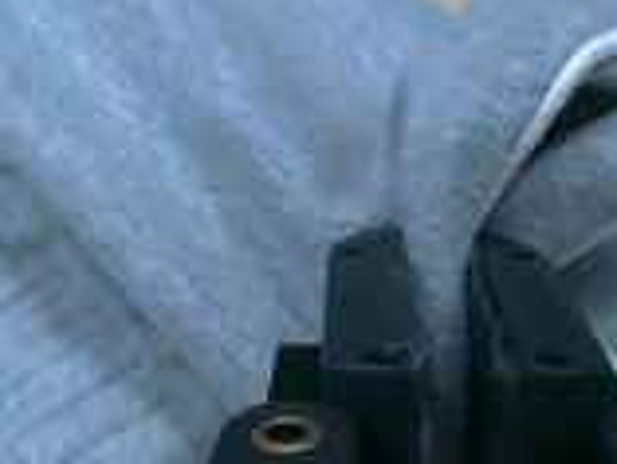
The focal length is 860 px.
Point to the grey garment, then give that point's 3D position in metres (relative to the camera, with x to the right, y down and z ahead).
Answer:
[119, 57], at (-0.032, -0.030, 0.151)

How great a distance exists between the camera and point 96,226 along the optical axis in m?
0.13

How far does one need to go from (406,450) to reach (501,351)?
0.01 m

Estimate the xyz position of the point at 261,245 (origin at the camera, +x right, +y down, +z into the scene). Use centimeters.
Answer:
(-0.6, 0.2, 11.9)

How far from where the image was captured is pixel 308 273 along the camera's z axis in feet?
0.38

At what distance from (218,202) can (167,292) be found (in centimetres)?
1.6

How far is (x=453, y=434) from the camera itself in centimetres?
9.3

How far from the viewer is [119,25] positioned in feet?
0.52

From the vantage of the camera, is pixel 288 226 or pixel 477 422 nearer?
pixel 477 422

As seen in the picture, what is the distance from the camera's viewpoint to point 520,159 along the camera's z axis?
0.11 m

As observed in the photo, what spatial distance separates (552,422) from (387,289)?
0.078 ft

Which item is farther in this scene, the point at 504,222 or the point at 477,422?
the point at 504,222

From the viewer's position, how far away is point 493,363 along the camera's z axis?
0.272ft

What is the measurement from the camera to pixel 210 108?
0.14 meters

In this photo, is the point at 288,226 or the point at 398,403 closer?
the point at 398,403

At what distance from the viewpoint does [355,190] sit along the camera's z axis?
4.95 inches

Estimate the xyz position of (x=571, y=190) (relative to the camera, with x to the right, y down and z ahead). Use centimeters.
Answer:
(3.4, -0.5, 10.8)
